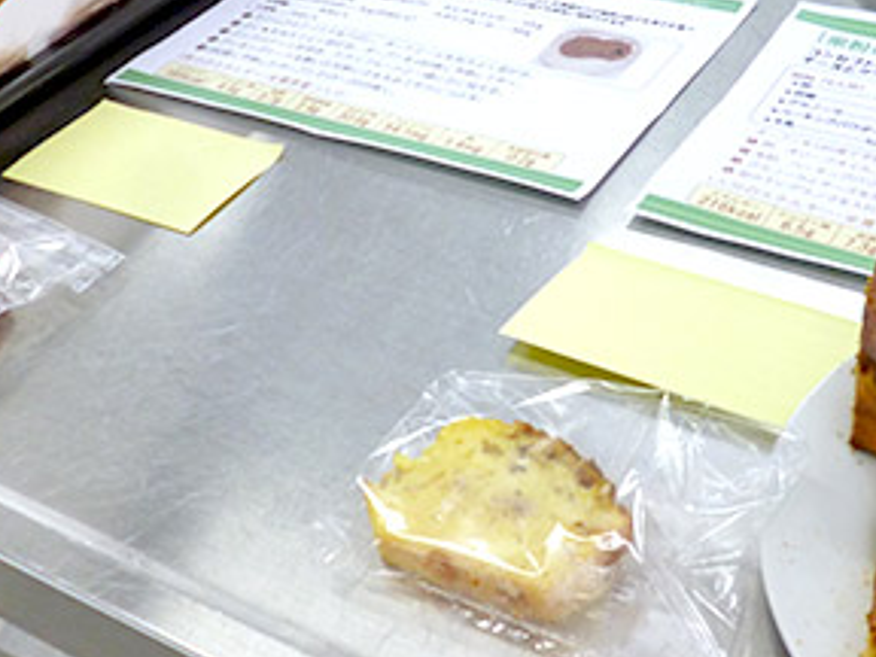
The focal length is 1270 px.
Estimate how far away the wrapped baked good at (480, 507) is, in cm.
60.9
